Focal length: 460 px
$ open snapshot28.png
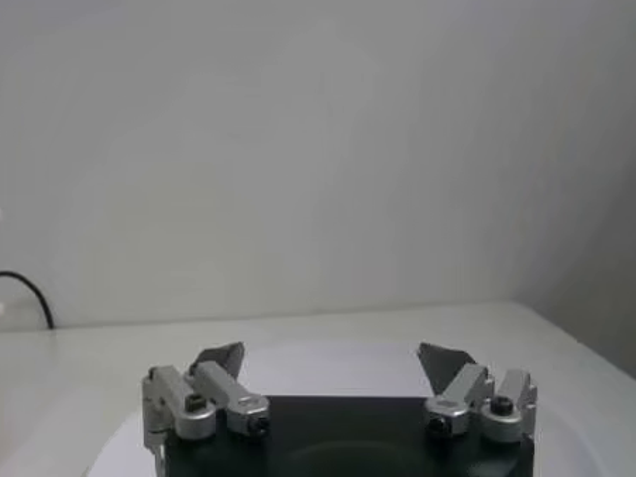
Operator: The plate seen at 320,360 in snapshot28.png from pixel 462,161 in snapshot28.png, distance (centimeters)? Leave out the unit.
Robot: 31.2
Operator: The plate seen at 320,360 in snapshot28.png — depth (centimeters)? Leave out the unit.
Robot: 46.2
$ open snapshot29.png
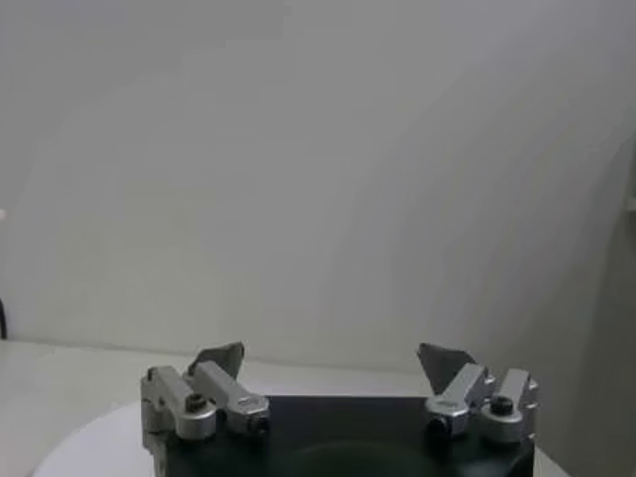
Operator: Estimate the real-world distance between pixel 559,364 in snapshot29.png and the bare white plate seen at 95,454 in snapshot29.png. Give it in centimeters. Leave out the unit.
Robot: 63.1
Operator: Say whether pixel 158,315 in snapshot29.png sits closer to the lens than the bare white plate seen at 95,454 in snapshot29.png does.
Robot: No.
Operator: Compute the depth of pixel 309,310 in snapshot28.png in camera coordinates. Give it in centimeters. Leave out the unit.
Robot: 61.8
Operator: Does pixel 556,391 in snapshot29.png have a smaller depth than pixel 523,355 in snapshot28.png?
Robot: No.
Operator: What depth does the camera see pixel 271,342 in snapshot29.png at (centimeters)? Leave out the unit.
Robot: 63.8
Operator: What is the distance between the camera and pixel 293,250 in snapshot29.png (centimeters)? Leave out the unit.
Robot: 63.3
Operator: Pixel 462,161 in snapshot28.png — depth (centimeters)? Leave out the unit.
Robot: 59.1
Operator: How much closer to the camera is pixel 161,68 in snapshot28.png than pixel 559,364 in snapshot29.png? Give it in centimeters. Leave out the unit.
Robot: 12.8
